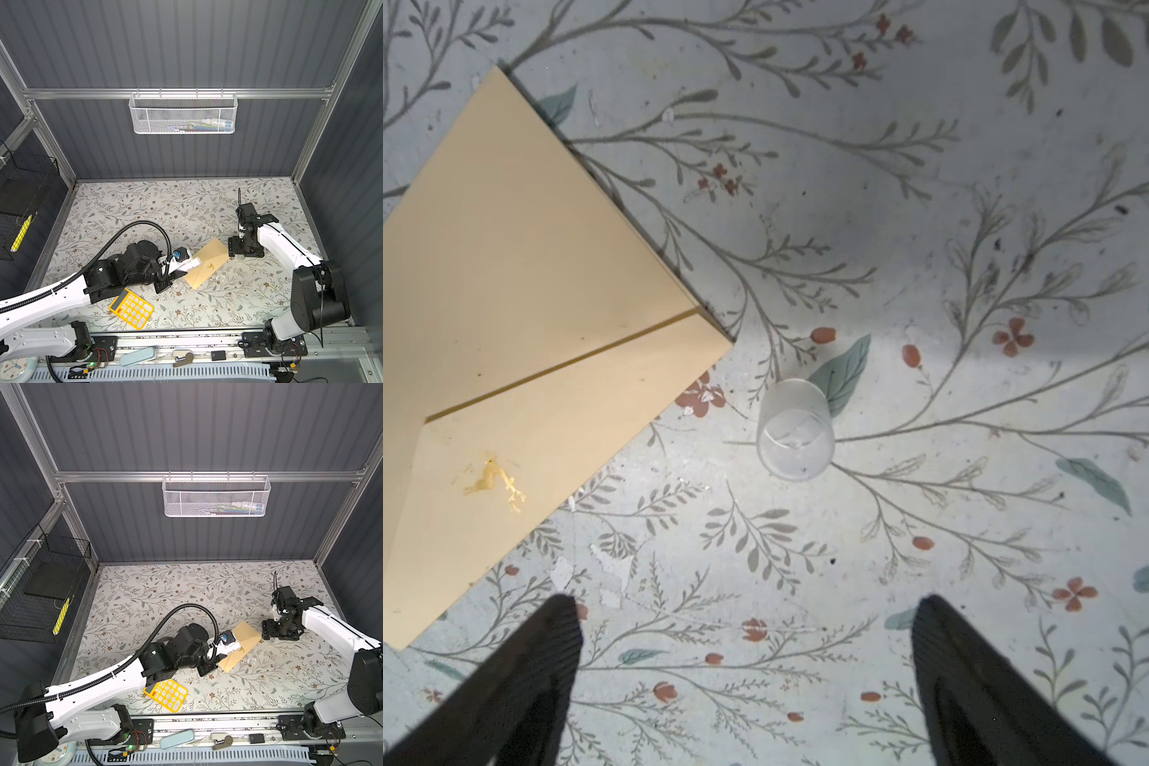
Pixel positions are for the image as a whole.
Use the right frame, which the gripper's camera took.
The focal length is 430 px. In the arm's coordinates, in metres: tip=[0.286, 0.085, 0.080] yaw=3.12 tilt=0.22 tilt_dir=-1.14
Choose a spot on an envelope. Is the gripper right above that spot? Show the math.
Envelope: at (475, 358)
Spot straight below the gripper: (760, 462)
Error right in the picture ≈ -0.107 m
Error up in the picture ≈ 0.037 m
Picture right, in the arm's axes = (cos(yaw), sin(yaw)) = (cos(3.12), sin(3.12)) = (-1.000, 0.022)
Picture up, in the arm's axes = (-sin(yaw), cos(yaw)) = (-0.022, -1.000)
Move = error right · picture right + error up · picture up = -0.107 · (-1.000, 0.022) + 0.037 · (-0.022, -1.000) = (0.106, -0.039) m
New position = tip + move = (0.286, 0.085) + (0.106, -0.039) = (0.392, 0.046) m
Distance to move = √(0.106² + (-0.039)²) = 0.113 m
Lined up (within 0.02 m)? 0.113 ≥ 0.02, so no
